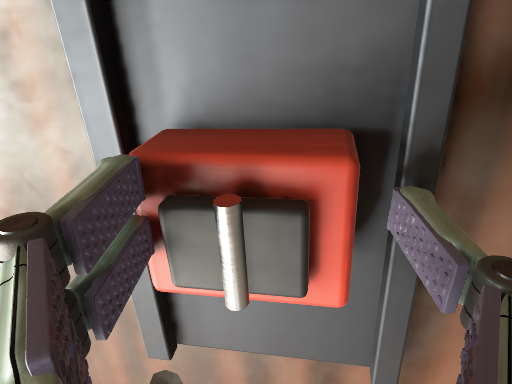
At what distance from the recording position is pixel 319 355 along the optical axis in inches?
8.77

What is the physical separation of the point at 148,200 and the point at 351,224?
8.0 cm

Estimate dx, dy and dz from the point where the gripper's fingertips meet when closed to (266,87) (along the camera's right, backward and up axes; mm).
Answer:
(0, -22, 56)

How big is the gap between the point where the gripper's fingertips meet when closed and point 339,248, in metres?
0.030

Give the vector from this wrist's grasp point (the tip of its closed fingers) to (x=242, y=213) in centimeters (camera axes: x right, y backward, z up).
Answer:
(-0.9, 1.0, 0.3)

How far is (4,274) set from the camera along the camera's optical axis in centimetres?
7.7

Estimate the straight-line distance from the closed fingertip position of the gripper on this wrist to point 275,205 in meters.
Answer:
0.012

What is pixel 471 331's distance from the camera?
7.8 cm

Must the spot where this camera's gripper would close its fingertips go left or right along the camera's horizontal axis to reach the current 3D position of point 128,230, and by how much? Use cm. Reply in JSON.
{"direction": "left", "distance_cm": 5.2}

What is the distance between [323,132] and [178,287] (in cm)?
9.4

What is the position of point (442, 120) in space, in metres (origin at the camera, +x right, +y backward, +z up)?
(0.072, -0.135, 0.028)

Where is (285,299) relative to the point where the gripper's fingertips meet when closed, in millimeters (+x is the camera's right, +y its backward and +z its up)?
(8, -18, -36)

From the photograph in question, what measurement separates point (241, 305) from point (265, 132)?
72 mm

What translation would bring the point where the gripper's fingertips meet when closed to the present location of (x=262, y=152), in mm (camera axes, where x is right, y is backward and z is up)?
(-2, 5, 24)

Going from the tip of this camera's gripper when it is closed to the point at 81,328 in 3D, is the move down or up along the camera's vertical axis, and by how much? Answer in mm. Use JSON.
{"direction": "down", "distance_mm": 30}

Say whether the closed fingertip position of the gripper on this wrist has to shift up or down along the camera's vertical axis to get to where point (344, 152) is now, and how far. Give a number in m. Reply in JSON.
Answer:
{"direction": "up", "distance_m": 0.024}

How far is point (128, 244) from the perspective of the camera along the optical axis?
0.411ft

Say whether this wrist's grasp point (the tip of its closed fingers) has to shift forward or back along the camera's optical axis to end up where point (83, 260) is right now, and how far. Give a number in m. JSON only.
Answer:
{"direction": "back", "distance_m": 0.037}

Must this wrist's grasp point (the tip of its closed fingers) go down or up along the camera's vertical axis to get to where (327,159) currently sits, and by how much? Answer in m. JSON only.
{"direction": "up", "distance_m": 0.021}

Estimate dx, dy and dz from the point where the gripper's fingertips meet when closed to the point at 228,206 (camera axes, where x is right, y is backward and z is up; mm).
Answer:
(-14, 16, 5)
